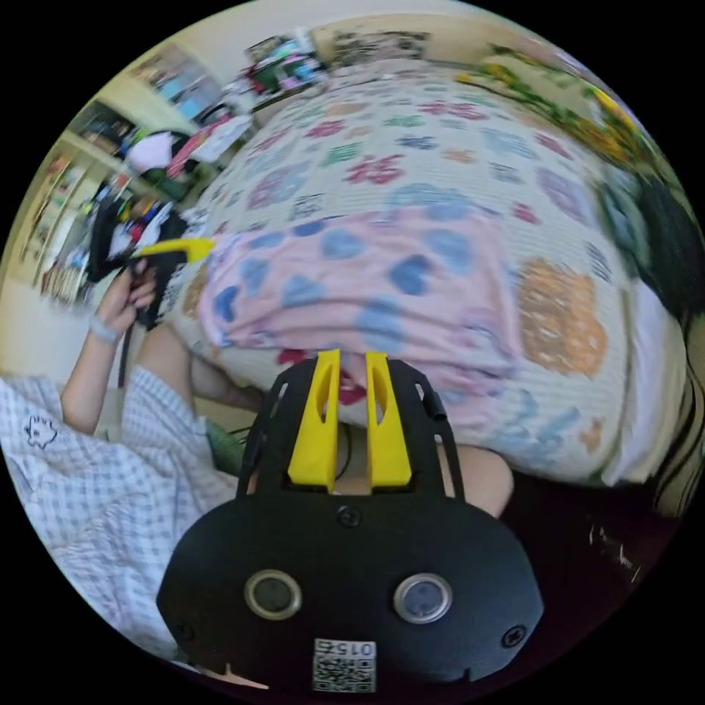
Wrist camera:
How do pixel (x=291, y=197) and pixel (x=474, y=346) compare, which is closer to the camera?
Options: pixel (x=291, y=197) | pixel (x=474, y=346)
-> pixel (x=474, y=346)
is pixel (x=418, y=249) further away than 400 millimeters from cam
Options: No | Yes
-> No
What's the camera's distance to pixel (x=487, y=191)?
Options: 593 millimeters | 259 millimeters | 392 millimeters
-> 259 millimeters
